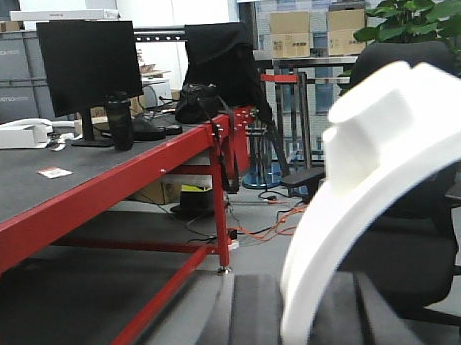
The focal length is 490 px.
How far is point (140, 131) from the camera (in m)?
1.962
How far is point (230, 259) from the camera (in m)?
2.623
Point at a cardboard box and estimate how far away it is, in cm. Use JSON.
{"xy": [288, 26], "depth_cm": 325.4}
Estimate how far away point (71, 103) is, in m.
1.785
